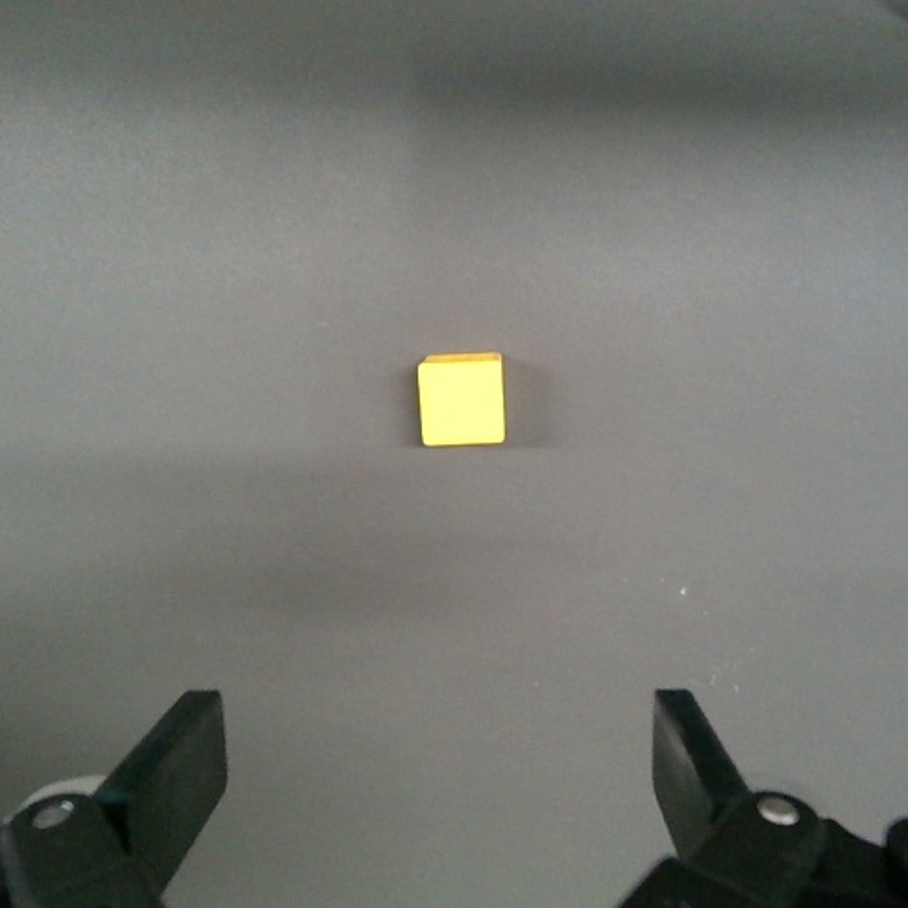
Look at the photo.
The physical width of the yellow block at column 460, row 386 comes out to 4.9 centimeters.
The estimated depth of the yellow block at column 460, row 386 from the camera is 44.0 centimeters.
